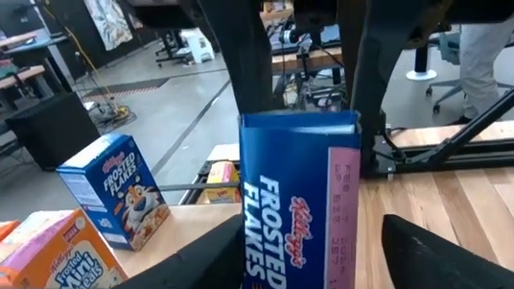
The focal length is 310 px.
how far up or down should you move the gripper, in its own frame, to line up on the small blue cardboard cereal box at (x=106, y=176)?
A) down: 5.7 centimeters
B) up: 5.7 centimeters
A
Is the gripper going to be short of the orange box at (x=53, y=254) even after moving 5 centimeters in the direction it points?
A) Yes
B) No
A
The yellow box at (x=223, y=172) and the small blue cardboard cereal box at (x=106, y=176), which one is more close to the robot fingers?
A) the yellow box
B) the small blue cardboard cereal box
B
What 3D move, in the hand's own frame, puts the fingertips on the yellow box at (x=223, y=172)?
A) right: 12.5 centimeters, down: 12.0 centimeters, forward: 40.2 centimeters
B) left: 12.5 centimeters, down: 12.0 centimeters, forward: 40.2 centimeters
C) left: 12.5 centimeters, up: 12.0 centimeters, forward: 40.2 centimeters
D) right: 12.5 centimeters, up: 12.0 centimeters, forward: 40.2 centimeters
B
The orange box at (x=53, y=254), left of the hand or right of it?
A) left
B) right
A
